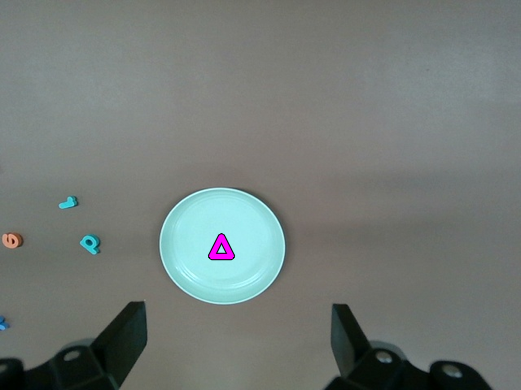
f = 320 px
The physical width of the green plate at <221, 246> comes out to twenty centimetres.
